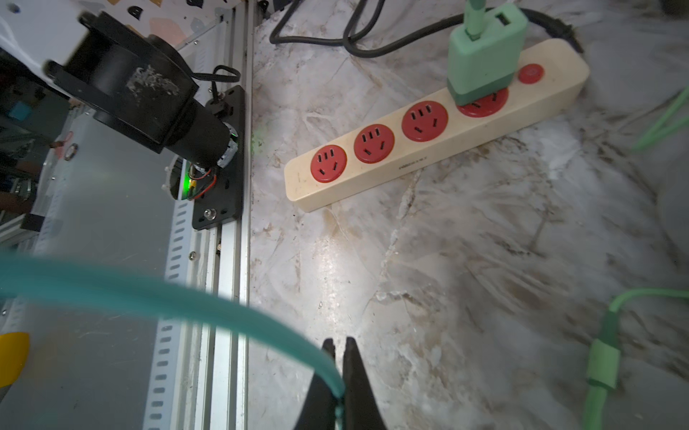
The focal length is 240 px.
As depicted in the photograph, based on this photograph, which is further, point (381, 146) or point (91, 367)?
point (91, 367)

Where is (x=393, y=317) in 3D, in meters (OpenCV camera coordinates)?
(0.043, 0.077, 0.191)

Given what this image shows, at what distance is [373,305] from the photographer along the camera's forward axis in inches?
7.85

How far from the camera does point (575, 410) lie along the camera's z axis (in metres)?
0.140

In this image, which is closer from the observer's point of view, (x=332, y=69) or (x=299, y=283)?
(x=299, y=283)

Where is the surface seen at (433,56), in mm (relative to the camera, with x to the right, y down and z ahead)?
(99, -155, 254)

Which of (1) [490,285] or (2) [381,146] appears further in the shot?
(2) [381,146]

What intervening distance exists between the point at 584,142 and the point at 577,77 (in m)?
0.044

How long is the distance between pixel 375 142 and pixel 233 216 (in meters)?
0.178

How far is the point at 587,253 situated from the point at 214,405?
1.057ft

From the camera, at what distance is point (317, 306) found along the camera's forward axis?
0.217 m

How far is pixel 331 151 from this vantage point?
0.226m

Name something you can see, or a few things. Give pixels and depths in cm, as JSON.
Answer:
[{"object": "green adapter", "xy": [484, 55], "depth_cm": 15.5}, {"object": "cream power strip", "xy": [428, 149], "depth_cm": 19.7}]

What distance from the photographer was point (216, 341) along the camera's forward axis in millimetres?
245

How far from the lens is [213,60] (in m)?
0.423

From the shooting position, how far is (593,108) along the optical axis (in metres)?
0.184

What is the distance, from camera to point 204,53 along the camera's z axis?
443 millimetres

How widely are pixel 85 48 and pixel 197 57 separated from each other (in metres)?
0.308
